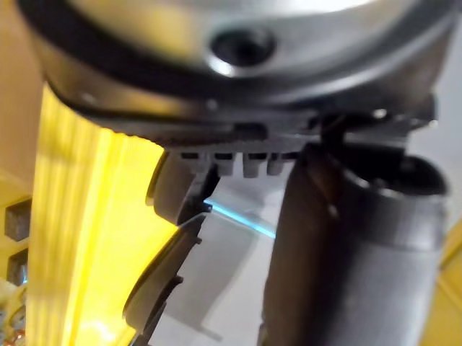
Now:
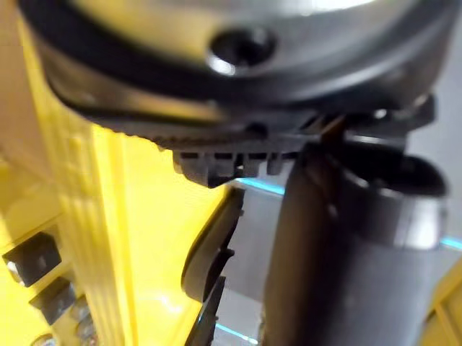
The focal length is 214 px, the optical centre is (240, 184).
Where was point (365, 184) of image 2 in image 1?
on the gripper
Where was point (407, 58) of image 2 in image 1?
on the gripper
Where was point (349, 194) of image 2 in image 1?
on the gripper
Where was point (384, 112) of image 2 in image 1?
on the gripper
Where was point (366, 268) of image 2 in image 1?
on the gripper
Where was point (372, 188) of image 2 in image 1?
on the gripper
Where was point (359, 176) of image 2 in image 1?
on the gripper
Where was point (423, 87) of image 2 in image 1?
on the gripper
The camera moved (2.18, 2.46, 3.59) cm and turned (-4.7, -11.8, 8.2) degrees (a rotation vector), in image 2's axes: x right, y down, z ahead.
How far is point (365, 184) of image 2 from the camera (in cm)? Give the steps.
Same point in image 1: it moves with the camera, so can't triangulate
Depth: about 4.2 cm
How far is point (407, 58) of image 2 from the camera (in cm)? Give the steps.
Same point in image 1: it moves with the camera, so can't triangulate
Depth: about 4.3 cm
